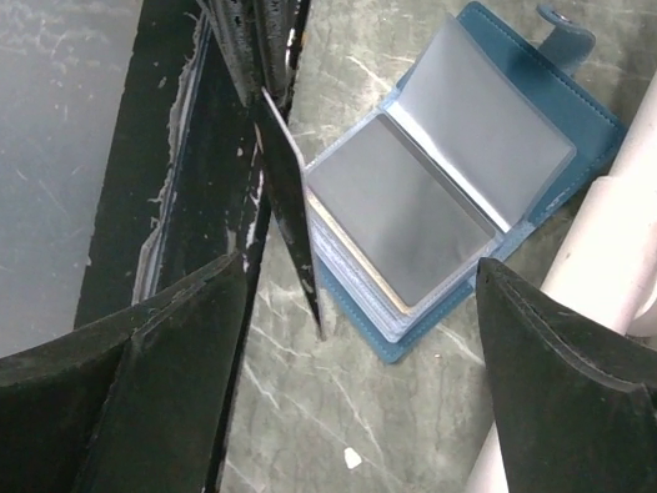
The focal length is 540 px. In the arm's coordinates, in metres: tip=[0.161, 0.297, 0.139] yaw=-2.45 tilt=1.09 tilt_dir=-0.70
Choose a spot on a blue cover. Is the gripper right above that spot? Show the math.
Blue cover: pixel (538, 68)
Spot straight below the gripper: (444, 283)
Gap right in the image ~ 0.047 m
Gap up in the image ~ 0.097 m
Image right, in the arm's axes = (cos(yaw), sin(yaw)) = (cos(-2.45), sin(-2.45)) = (-0.770, -0.638)
Image up, in the arm's axes = (-sin(yaw), cos(yaw)) = (0.638, -0.770)
Move = gap right * image right + gap up * image up = 0.047 * (-0.770, -0.638) + 0.097 * (0.638, -0.770) = (0.026, -0.105) m
New position = tip + move = (0.161, 0.297) + (0.026, -0.105) = (0.187, 0.192) m
Length of the move = sqrt(0.026**2 + (-0.105)**2) = 0.108 m
Lined up (within 0.02 m)? 0.108 >= 0.02, so no
